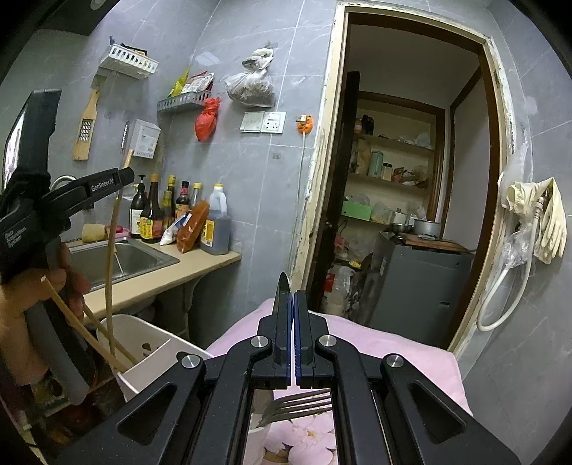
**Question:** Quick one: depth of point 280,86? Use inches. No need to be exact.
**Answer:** 27 inches

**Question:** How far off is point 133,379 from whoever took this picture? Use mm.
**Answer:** 126 millimeters

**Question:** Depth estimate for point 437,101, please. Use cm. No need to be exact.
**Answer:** 137 centimeters

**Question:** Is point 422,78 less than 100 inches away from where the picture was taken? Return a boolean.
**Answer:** true

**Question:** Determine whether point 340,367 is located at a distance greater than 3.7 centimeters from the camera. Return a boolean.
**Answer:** true

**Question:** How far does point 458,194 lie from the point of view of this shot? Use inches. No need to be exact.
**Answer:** 48 inches

